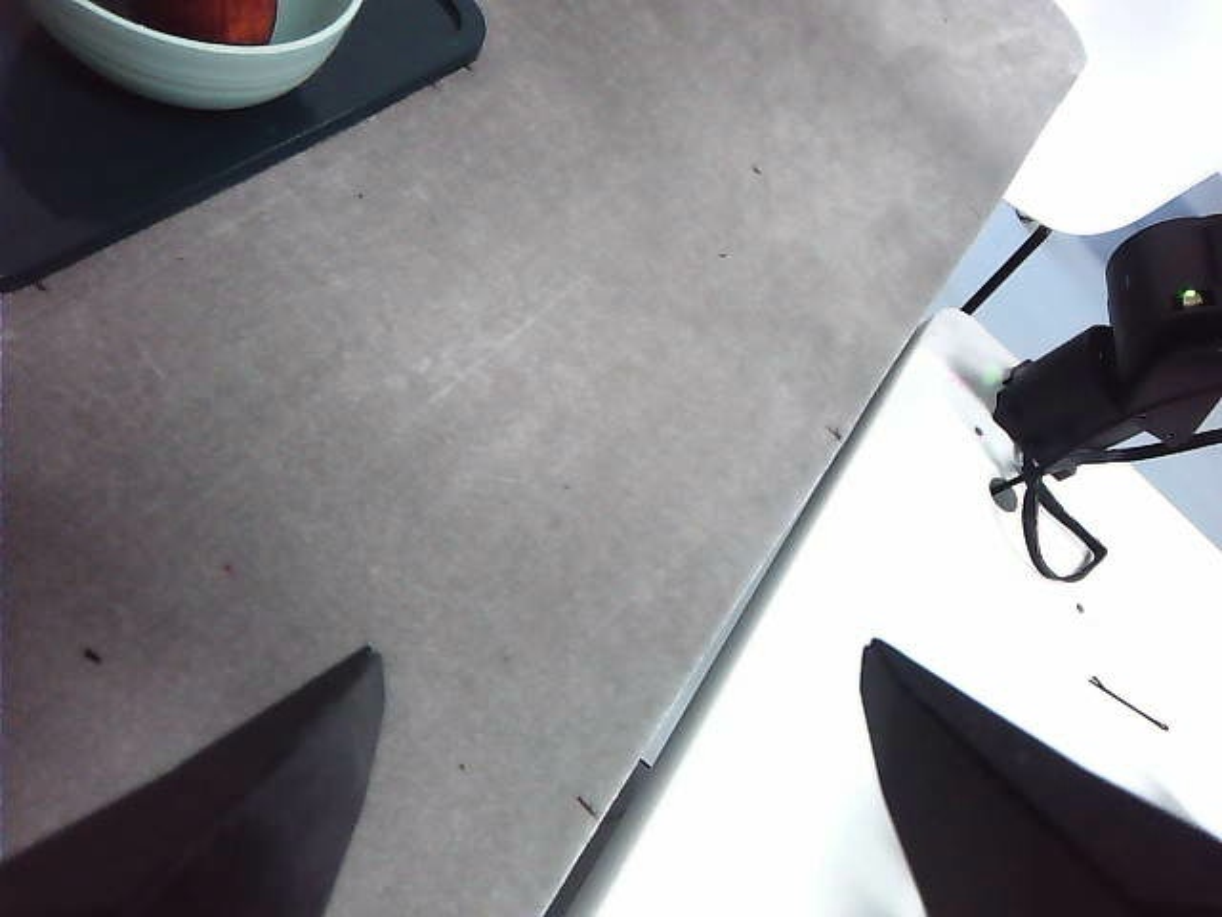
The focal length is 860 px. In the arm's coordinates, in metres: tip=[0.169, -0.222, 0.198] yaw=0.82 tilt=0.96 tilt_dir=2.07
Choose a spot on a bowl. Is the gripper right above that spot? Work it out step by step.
Bowl: pixel (167, 67)
Where the gripper would land: (388, 832)
Offset right in the image ≈ -0.111 m
Offset up in the image ≈ 0.215 m
Image right, in the arm's axes = (cos(yaw), sin(yaw)) = (cos(0.82), sin(0.82)) = (0.682, 0.731)
Image up, in the arm's axes = (-sin(yaw), cos(yaw)) = (-0.731, 0.682)
Move = offset right · image right + offset up · image up = -0.111 · (0.682, 0.731) + 0.215 · (-0.731, 0.682) = (-0.233, 0.065) m
Target = tip + move = (0.169, -0.222) + (-0.233, 0.065) = (-0.064, -0.157) m
Distance to move = √((-0.233)² + 0.065²) = 0.242 m
Lined up (within 0.02 m)? 0.242 ≥ 0.02, so no
